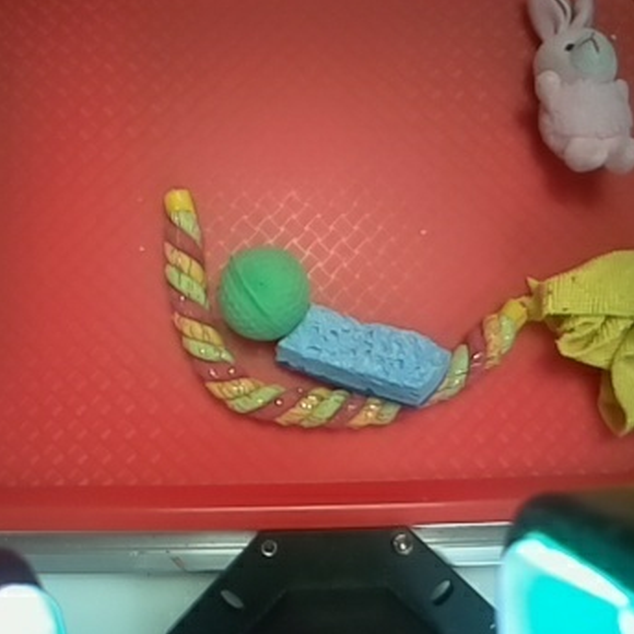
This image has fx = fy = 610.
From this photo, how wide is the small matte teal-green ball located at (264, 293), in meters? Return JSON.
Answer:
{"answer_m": 0.040}
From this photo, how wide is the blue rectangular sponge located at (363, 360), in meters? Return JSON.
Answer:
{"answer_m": 0.030}
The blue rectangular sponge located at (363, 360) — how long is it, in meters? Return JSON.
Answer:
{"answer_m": 0.069}
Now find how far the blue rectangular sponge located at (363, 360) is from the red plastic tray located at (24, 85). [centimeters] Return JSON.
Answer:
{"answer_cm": 21.3}
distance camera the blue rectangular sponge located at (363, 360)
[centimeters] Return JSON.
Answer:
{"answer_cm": 26.3}
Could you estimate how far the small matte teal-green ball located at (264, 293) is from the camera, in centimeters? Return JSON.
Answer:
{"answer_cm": 26.1}
